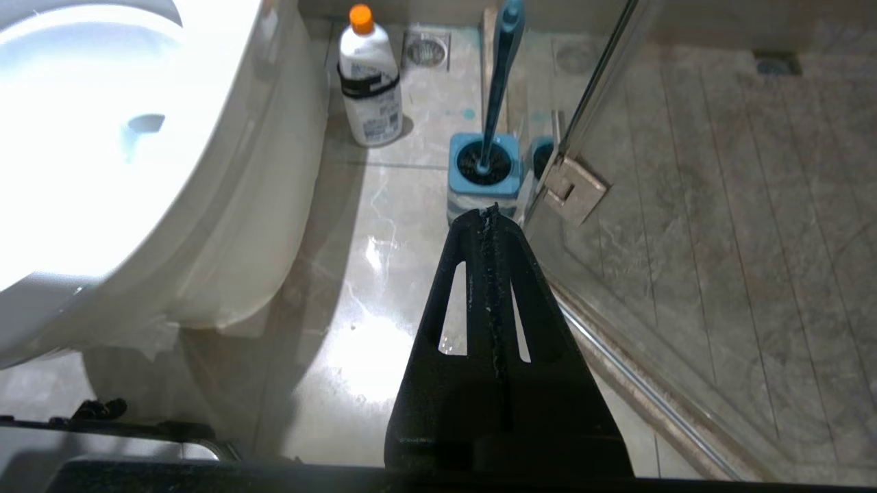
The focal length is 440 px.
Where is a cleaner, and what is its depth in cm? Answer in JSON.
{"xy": [366, 60], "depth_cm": 61.1}
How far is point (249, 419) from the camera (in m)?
0.634
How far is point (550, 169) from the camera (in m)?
0.461
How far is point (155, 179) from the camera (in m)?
0.331
